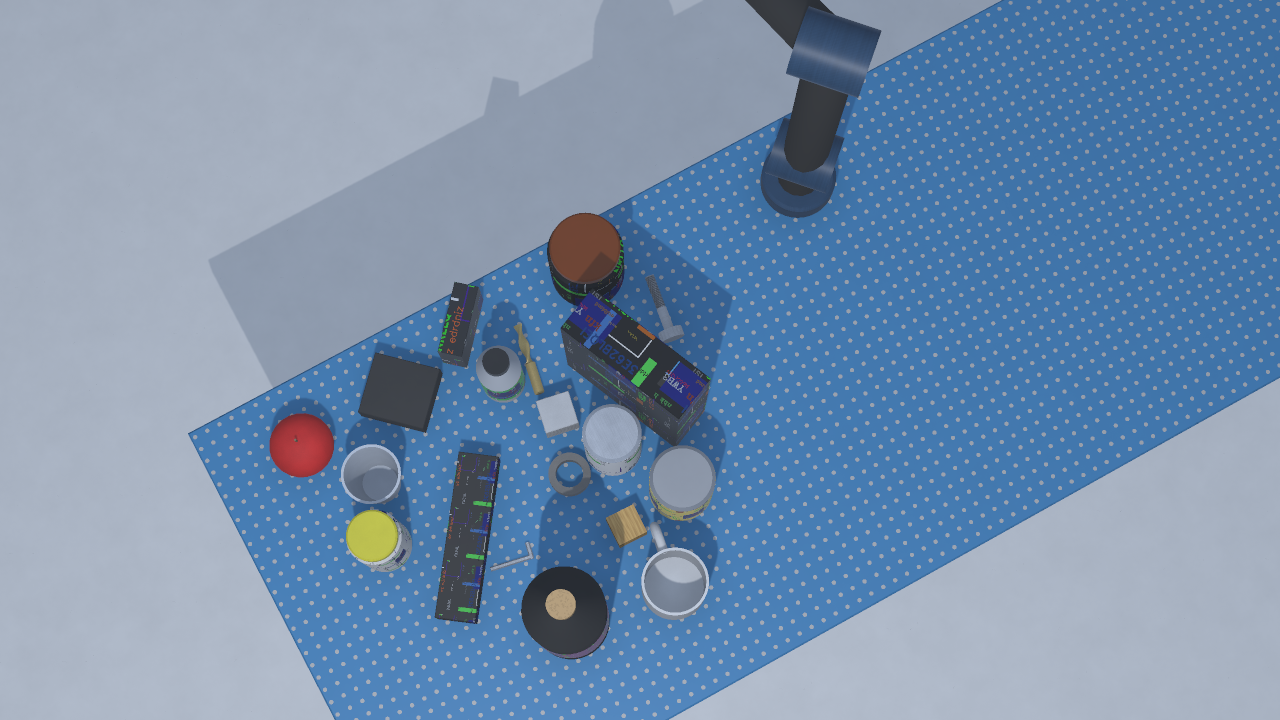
> depth from camera for the block near column 626, row 526
Use meters.
2.26 m
> i need the depth for the point at column 1269, row 335
Use meters.
2.34 m
> the camera and the hex key near column 515, row 561 more than 1 m apart? Yes or no?
Yes
